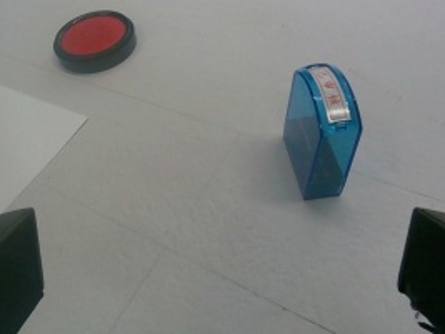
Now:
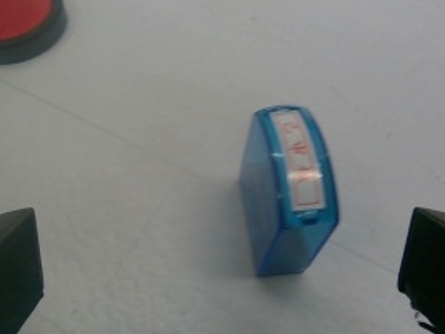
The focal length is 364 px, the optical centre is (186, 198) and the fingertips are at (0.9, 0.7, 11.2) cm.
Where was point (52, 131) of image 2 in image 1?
[135, 114]
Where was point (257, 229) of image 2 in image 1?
[301, 163]
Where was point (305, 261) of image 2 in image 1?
[340, 181]
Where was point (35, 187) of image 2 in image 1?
[127, 153]
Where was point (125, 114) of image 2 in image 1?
[190, 99]
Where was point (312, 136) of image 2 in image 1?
[339, 80]
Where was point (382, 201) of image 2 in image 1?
[398, 143]
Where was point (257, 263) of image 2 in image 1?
[302, 189]
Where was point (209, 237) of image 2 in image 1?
[264, 177]
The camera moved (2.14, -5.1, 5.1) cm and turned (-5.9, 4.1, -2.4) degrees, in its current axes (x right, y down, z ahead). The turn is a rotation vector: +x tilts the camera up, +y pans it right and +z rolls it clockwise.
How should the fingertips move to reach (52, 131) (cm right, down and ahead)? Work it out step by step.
In image 1: (135, 114)
Lens distortion: small
With the camera's turn undone = (135, 114) rotated by (5.9, -4.1, 2.4) degrees = (111, 69)
Disparity in y = 69 - 131 = -62 px
Pixels from centre = 69 - 198 = -129 px
Depth = (focal length * move down - pixels from centre * move ahead) / disparity = (364 * (-5.1) - (-129) * 5.1) / (-62) = (-1856.4 - (-657.9)) / (-62) = -1198.5 / (-62) = 19.3 cm
Right of the camera = (x - centre x) * depth / focal length = (52 - 186) * 19.3 / 364 = -7.1 cm
Down from the camera = (y - centre y) * depth / focal length = (131 - 198) * 19.3 / 364 = -3.6 cm
Offset = (right, down, depth) - fingertips = (-7.1, -3.6, 19.3) - (0.9, 0.7, 11.2) = (-8.0, -4.3, 8.1) cm
Between the fingers? no
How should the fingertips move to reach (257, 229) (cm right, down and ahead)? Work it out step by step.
In image 1: (301, 163)
Lens distortion: small
With the camera's turn undone = (301, 163) rotated by (5.9, -4.1, 2.4) degrees = (276, 130)
Disparity in y = 130 - 229 = -99 px
Pixels from centre = 130 - 198 = -68 px
Depth = (focal length * move down - pixels from centre * move ahead) / disparity = (364 * (-5.1) - (-68) * 5.1) / (-99) = (-1856.4 - (-346.8)) / (-99) = -1509.6 / (-99) = 15.2 cm
Right of the camera = (x - centre x) * depth / focal length = (257 - 186) * 15.2 / 364 = 3.0 cm
Down from the camera = (y - centre y) * depth / focal length = (229 - 198) * 15.2 / 364 = 1.3 cm
Offset = (right, down, depth) - fingertips = (3.0, 1.3, 15.2) - (0.9, 0.7, 11.2) = (2.1, 0.6, 4.0) cm
Between the fingers? no
